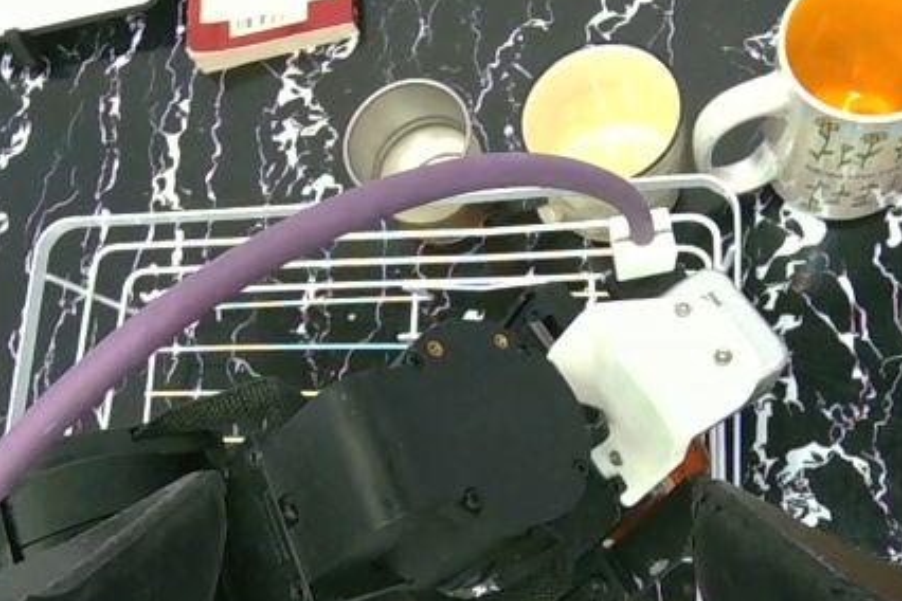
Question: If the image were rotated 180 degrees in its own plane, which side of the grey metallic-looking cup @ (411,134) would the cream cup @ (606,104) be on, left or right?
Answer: Left

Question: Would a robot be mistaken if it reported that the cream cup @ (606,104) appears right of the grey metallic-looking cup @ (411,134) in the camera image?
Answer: No

